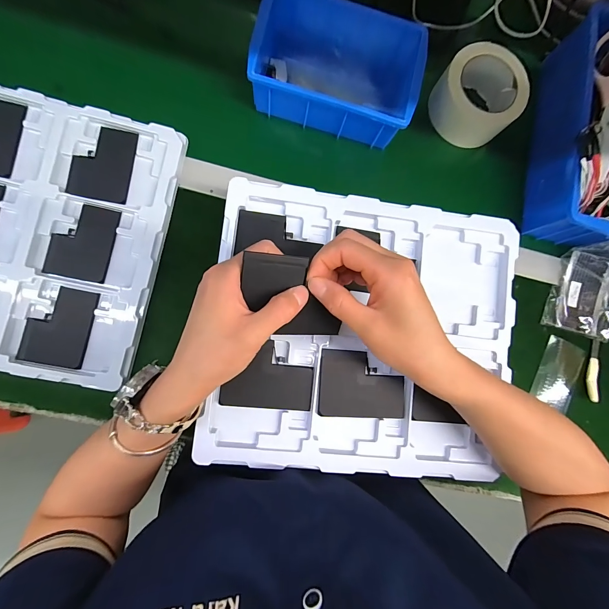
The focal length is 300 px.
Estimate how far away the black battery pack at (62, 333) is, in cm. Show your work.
Edge pixels: (66, 287), (47, 365)
Actual size ≈ 9.3 cm
Size in pixels = √((66 − 47)² + (365 − 287)²) = 80 px
Depth = focal length × actual size ÷ size in pixels = 300 × 9.3 ÷ 80 = 34.9 cm
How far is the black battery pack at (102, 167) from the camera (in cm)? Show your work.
Edge pixels: (109, 128), (95, 199)
Actual size ≈ 8.9 cm
Size in pixels = √((109 − 95)² + (199 − 128)²) = 72 px
Depth = focal length × actual size ÷ size in pixels = 300 × 8.9 ÷ 72 = 37.1 cm
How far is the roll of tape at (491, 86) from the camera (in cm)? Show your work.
Edge pixels: (512, 52), (448, 142)
Actual size ≈ 15.2 cm
Size in pixels = √((512 − 448)² + (142 − 52)²) = 110 px
Depth = focal length × actual size ÷ size in pixels = 300 × 15.2 ÷ 110 = 41.5 cm
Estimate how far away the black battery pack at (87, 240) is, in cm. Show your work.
Edge pixels: (89, 205), (71, 278)
Actual size ≈ 9.0 cm
Size in pixels = √((89 − 71)² + (278 − 205)²) = 75 px
Depth = focal length × actual size ÷ size in pixels = 300 × 9.0 ÷ 75 = 36.0 cm
